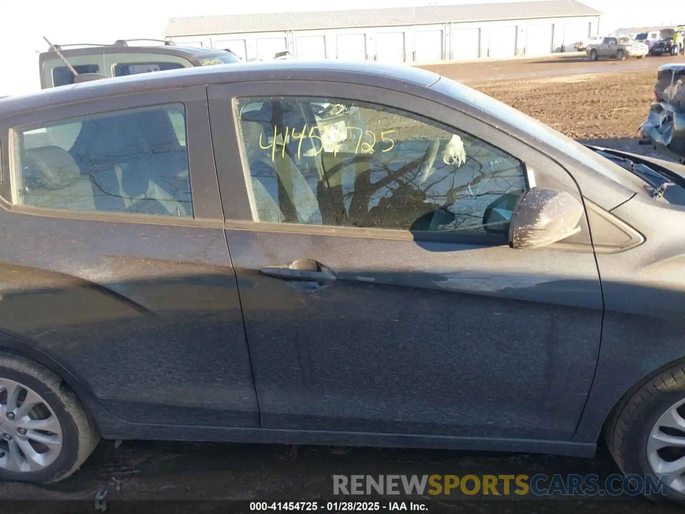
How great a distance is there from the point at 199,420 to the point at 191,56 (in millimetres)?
5105

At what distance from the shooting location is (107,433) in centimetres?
255

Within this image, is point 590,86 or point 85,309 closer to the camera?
point 85,309

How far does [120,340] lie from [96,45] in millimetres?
5603

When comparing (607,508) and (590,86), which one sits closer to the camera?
(607,508)

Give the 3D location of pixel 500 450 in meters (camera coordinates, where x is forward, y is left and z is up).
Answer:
(2.39, -0.67, -0.83)

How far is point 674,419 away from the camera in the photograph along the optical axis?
2.20 metres

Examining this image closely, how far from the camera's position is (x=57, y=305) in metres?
2.29

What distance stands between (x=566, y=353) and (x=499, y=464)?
32.0 inches

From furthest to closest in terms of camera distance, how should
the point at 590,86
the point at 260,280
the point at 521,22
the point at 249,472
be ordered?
the point at 521,22 > the point at 590,86 > the point at 249,472 > the point at 260,280

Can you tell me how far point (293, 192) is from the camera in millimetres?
2246

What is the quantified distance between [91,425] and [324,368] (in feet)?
3.84

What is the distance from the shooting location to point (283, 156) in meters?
2.27

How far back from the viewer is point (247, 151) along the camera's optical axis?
7.33ft

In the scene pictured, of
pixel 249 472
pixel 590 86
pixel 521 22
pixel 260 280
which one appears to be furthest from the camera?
pixel 521 22

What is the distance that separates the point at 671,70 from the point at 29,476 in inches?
295

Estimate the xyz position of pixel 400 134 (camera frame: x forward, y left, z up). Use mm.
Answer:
(2279, -236, 500)

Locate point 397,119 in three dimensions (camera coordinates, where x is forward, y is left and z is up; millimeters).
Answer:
(2213, -216, 544)

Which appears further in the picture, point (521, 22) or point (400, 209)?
point (521, 22)

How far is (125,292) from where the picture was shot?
7.35ft

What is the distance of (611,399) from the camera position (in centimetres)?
219

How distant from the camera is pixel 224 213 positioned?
220 cm

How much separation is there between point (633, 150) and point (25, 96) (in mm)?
8477
